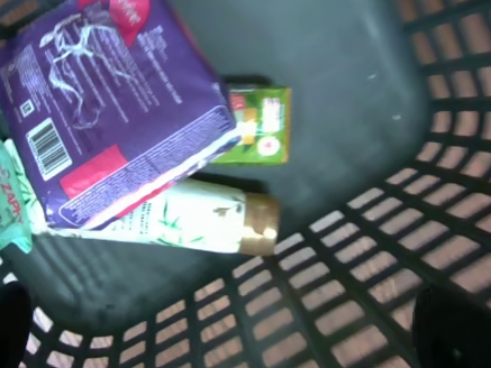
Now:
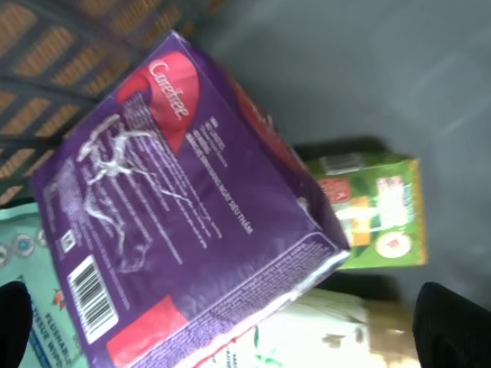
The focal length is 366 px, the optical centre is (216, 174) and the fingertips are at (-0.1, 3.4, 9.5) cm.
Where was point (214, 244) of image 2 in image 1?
[153, 110]
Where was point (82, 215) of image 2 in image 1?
[42, 88]
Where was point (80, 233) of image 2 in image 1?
[39, 102]
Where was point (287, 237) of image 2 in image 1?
[203, 107]
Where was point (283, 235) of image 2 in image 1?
[201, 105]
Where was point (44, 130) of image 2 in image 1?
[4, 19]
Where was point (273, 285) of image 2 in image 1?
[189, 142]
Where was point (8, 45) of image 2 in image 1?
out of view
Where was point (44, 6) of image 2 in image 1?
out of view
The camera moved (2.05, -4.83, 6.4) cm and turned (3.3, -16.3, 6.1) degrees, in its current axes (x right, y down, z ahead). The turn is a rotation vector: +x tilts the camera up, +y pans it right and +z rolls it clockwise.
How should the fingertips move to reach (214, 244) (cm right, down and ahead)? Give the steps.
Match in image 1: (153, 110)
Lens distortion: small
With the camera's turn undone = (153, 110) rotated by (-3.3, 16.3, -6.1) degrees = (253, 134)
Disparity in y = 134 − 244 = -110 px
Pixels from centre = 134 − 174 = -40 px
Depth = (focal length × move down − pixels from centre × move ahead) / disparity = (366 × (-4.83) − (-40) × 6.4) / (-110) = (-1767.78 − (-256)) / (-110) = -1511.78 / (-110) = 13.7 cm
Right of the camera = (x − centre x) × depth / focal length = (214 − 216) × 13.7 / 366 = -0.1 cm
Down from the camera = (y − centre y) × depth / focal length = (244 − 174) × 13.7 / 366 = 2.6 cm
From the fingertips = (right, down, depth) − fingertips = (-0.1, 2.6, 13.7) − (-0.1, 3.4, 9.5) = (0.0, -0.8, 4.2) cm
Between the fingers? no
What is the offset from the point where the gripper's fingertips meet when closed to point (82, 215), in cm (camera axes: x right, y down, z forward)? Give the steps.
Match in image 1: (42, 88)
Lens distortion: small
With the camera's turn undone = (42, 88) rotated by (-3.3, 16.3, -6.1) degrees = (152, 128)
Disparity in y = 128 − 215 = -87 px
Pixels from centre = 128 − 174 = -46 px
Depth = (focal length × move down − pixels from centre × move ahead) / disparity = (366 × (-4.83) − (-46) × 6.4) / (-87) = (-1767.78 − (-294.4)) / (-87) = -1473.38 / (-87) = 16.9 cm
Right of the camera = (x − centre x) × depth / focal length = (82 − 216) × 16.9 / 366 = -6.2 cm
Down from the camera = (y − centre y) × depth / focal length = (215 − 174) × 16.9 / 366 = 1.9 cm
From the fingertips = (right, down, depth) − fingertips = (-6.2, 1.9, 16.9) − (-0.1, 3.4, 9.5) = (-6.1, -1.5, 7.4) cm
Between the fingers? no
